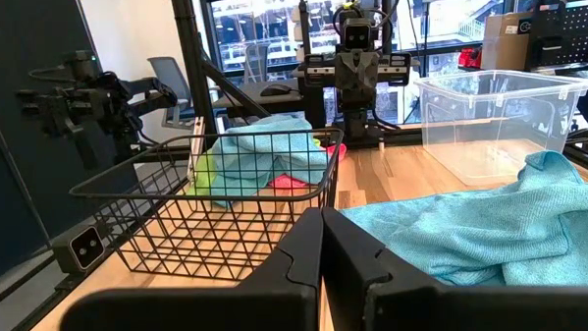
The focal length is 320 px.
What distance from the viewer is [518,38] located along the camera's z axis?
6.740 ft

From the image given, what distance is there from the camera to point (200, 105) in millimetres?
764

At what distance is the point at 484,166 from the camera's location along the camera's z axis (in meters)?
0.51

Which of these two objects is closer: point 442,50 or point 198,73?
point 198,73

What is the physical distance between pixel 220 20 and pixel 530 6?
293.1 cm

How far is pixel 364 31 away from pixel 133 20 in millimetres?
3663

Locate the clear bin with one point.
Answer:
(489,122)

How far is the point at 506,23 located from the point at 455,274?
93.42 inches

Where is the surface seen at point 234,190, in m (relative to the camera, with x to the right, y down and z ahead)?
(-0.107, 0.044, 0.568)

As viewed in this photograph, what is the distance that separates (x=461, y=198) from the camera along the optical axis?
15.50 inches

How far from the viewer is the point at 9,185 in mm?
1904

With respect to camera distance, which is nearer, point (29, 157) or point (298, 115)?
point (298, 115)

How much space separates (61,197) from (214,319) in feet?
8.94

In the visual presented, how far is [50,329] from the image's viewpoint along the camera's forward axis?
32.2cm

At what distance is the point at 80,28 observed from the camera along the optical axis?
2356 mm

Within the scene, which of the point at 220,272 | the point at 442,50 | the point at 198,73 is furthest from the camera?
the point at 442,50

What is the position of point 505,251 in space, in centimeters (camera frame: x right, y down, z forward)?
(20.2, 8.3, 30.0)

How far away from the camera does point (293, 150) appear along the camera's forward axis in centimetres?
55.6
